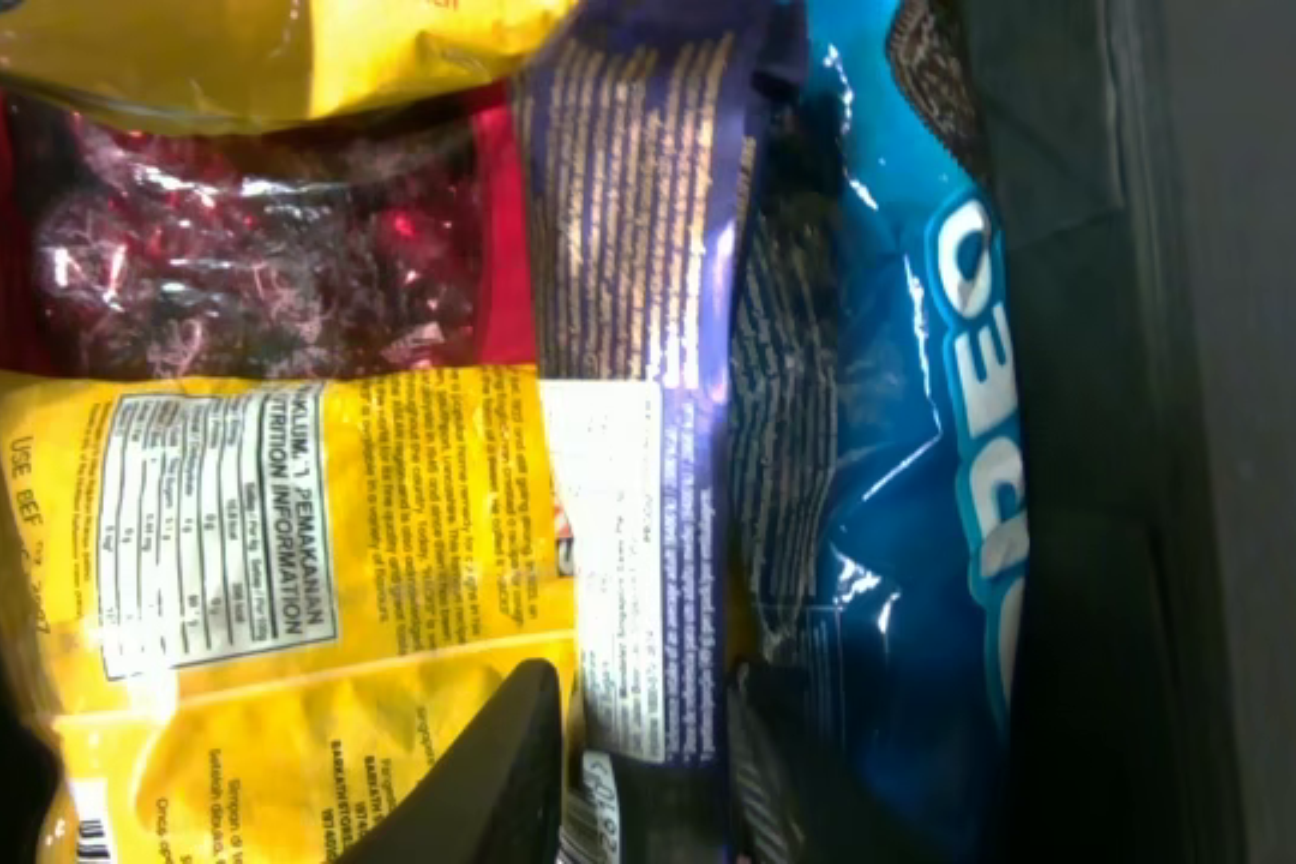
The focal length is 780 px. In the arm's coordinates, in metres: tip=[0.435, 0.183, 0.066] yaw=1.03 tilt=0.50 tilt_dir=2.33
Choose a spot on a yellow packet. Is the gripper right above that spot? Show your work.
Yellow packet: at (270, 586)
Going straight down, the gripper lands at: (637, 714)
Offset right in the picture ≈ -0.051 m
Offset up in the picture ≈ 0.013 m
Picture right, in the arm's axes = (cos(yaw), sin(yaw)) = (cos(1.03), sin(1.03)) = (0.515, 0.857)
Picture up, in the arm's axes = (-sin(yaw), cos(yaw)) = (-0.857, 0.515)
Move = offset right × picture right + offset up × picture up = -0.051 × (0.515, 0.857) + 0.013 × (-0.857, 0.515) = (-0.037, -0.037) m
Goal = tip + move = (0.435, 0.183) + (-0.037, -0.037) = (0.398, 0.146) m
Distance to move = √((-0.037)² + (-0.037)²) = 0.052 m
Lined up (within 0.02 m)? 0.052 ≥ 0.02, so no
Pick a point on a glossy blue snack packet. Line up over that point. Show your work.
Glossy blue snack packet: at (877, 469)
Going straight down, the gripper lands at: (637, 714)
Offset right in the picture ≈ 0.037 m
Offset up in the picture ≈ 0.030 m
Picture right, in the arm's axes = (cos(yaw), sin(yaw)) = (cos(1.03), sin(1.03)) = (0.515, 0.857)
Picture up, in the arm's axes = (-sin(yaw), cos(yaw)) = (-0.857, 0.515)
Move = offset right × picture right + offset up × picture up = 0.037 × (0.515, 0.857) + 0.030 × (-0.857, 0.515) = (-0.007, 0.047) m
Goal = tip + move = (0.435, 0.183) + (-0.007, 0.047) = (0.428, 0.230) m
Distance to move = √((-0.007)² + 0.047²) = 0.048 m
Lined up before moving (within 0.02 m)? 0.048 ≥ 0.02, so no
